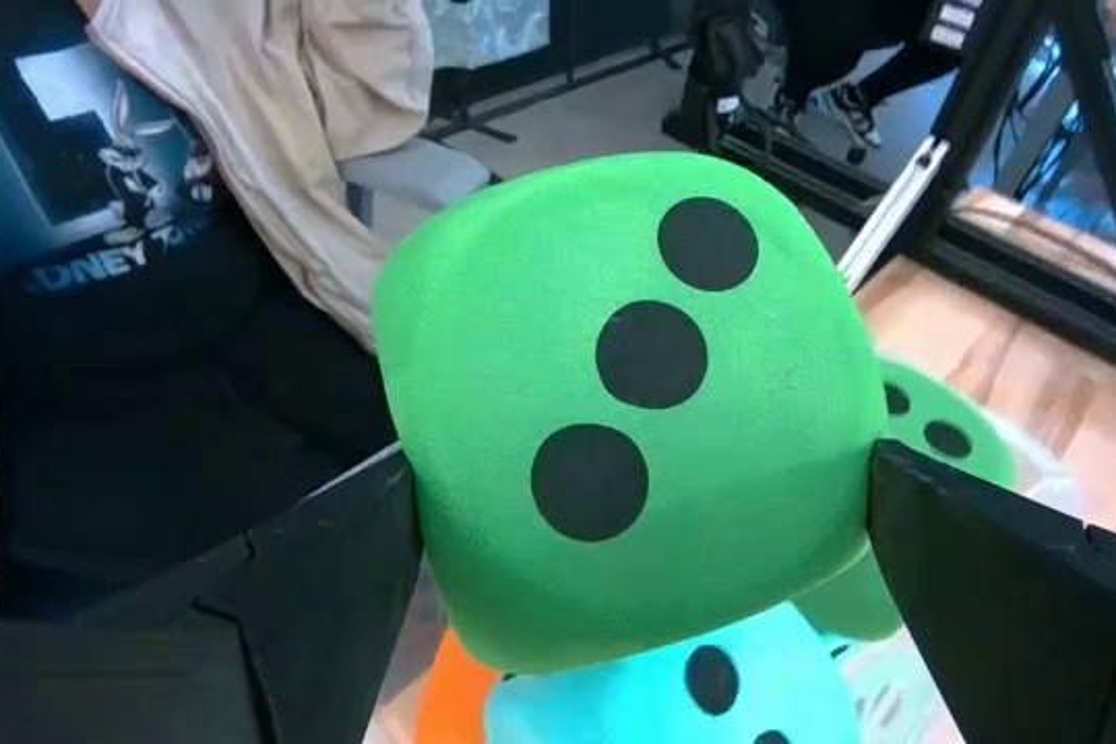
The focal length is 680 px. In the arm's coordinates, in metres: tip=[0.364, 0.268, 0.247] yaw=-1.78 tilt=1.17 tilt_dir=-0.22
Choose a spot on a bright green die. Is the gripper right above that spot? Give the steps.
Bright green die: at (631, 404)
Where the gripper would land: (660, 482)
Gap right in the image ≈ -0.006 m
Gap up in the image ≈ 0.003 m
Image right, in the arm's axes = (cos(yaw), sin(yaw)) = (cos(-1.78), sin(-1.78)) = (-0.208, -0.978)
Image up, in the arm's axes = (-sin(yaw), cos(yaw)) = (0.978, -0.208)
Move = gap right × image right + gap up × image up = -0.006 × (-0.208, -0.978) + 0.003 × (0.978, -0.208) = (0.004, 0.005) m
New position = tip + move = (0.364, 0.268) + (0.004, 0.005) = (0.368, 0.273) m
Distance to move = √(0.004² + 0.005²) = 0.006 m
Lined up (within 0.02 m)? 0.006 < 0.02, so yes
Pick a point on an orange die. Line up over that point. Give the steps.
Orange die: at (455, 693)
Where the gripper would land: (660, 482)
Gap right in the image ≈ -0.056 m
Gap up in the image ≈ 0.031 m (measured parallel to the ground, though from here the point appears below the landing spot)
Image right, in the arm's axes = (cos(yaw), sin(yaw)) = (cos(-1.78), sin(-1.78)) = (-0.208, -0.978)
Image up, in the arm's axes = (-sin(yaw), cos(yaw)) = (0.978, -0.208)
Move = gap right × image right + gap up × image up = -0.056 × (-0.208, -0.978) + 0.031 × (0.978, -0.208) = (0.042, 0.048) m
New position = tip + move = (0.364, 0.268) + (0.042, 0.048) = (0.406, 0.316) m
Distance to move = √(0.042² + 0.048²) = 0.064 m
Lined up already (within 0.02 m)? 0.064 ≥ 0.02, so no
